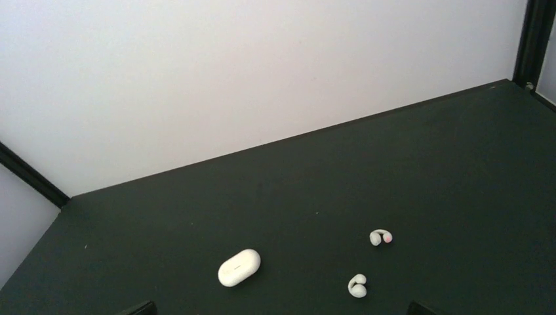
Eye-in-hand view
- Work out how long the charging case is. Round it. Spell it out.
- seven centimetres
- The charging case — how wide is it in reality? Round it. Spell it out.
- four centimetres
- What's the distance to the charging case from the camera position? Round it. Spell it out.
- forty-one centimetres
